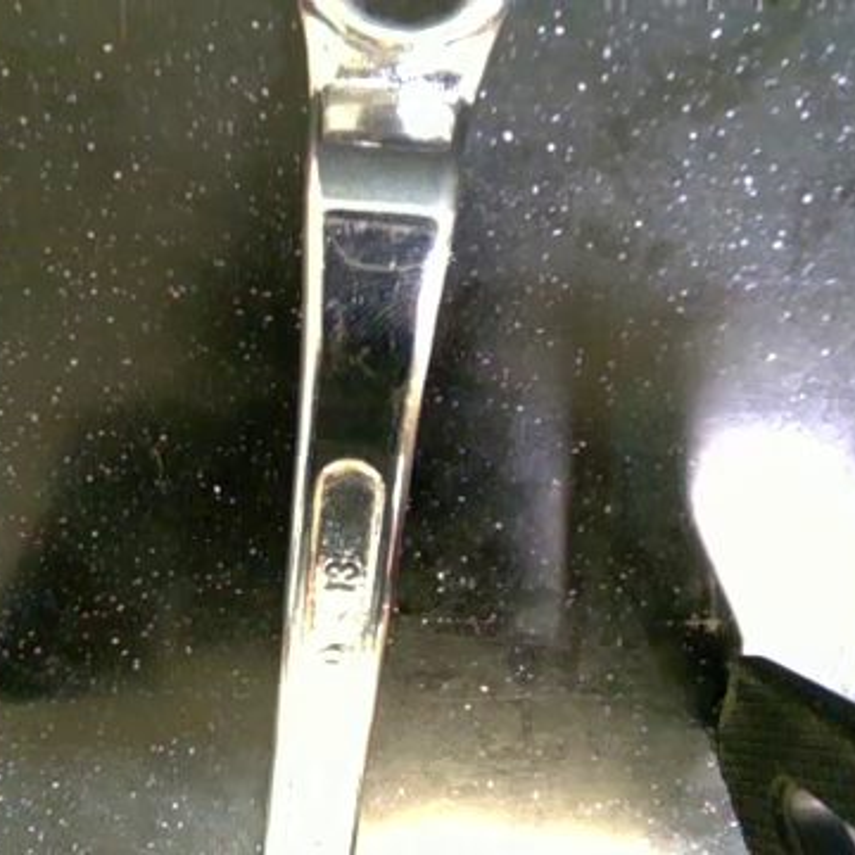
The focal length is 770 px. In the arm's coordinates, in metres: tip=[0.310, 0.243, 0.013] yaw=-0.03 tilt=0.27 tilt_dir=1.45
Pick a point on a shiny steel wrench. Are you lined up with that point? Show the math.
Shiny steel wrench: at (357, 478)
Spot straight below the gripper: (331, 692)
Offset right in the picture ≈ 0.003 m
Offset up in the picture ≈ 0.029 m
Picture right, in the arm's axes = (cos(yaw), sin(yaw)) = (cos(-0.03), sin(-0.03)) = (1.000, -0.030)
Picture up, in the arm's axes = (-sin(yaw), cos(yaw)) = (0.030, 1.000)
Move = offset right × picture right + offset up × picture up = 0.003 × (1.000, -0.030) + 0.029 × (0.030, 1.000) = (0.004, 0.029) m
New position = tip + move = (0.310, 0.243) + (0.004, 0.029) = (0.314, 0.272) m
Length of the move = √(0.004² + 0.029²) = 0.029 m
Lined up (within 0.02 m)? 0.029 ≥ 0.02, so no
